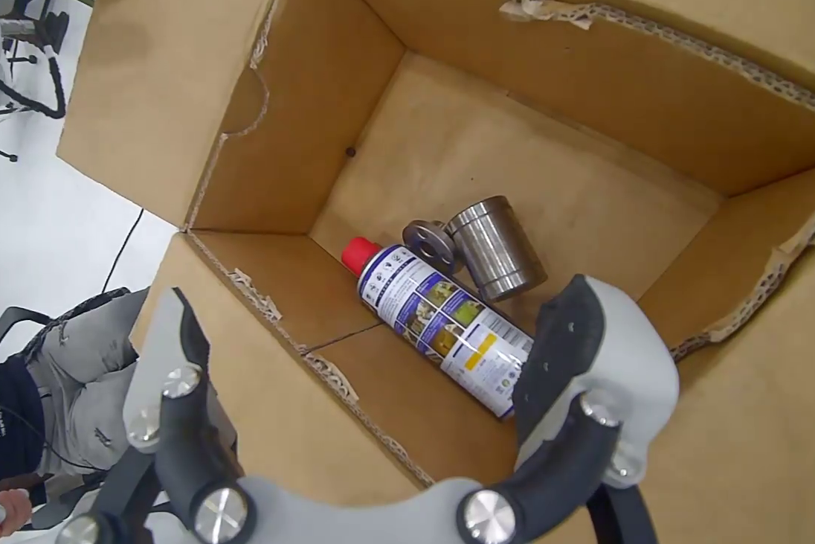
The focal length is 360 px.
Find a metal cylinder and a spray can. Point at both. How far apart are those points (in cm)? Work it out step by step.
Metal cylinder: at (496, 256), depth ≈ 26.6 cm
Spray can: at (445, 327), depth ≈ 27.1 cm
Gap in the image plane ≈ 6.6 cm
Depth gap = 27.1 - 26.6 = 0.5 cm
Total distance = √(gap in the image plane² + depth gap²) = √(6.6² + 0.5²) = 6.6 cm
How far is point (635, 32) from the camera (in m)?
0.134
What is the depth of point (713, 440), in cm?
12.6
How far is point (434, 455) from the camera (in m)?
0.208
